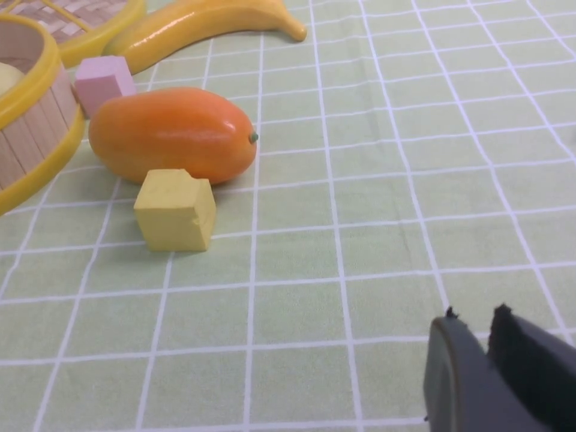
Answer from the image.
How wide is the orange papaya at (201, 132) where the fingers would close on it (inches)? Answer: 2.0
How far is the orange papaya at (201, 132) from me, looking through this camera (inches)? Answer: 12.4
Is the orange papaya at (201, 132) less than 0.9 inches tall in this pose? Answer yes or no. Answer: No.
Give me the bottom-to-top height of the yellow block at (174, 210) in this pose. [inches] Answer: 1.3
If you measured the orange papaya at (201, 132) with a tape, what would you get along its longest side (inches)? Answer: 4.4
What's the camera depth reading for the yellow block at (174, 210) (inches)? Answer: 11.6
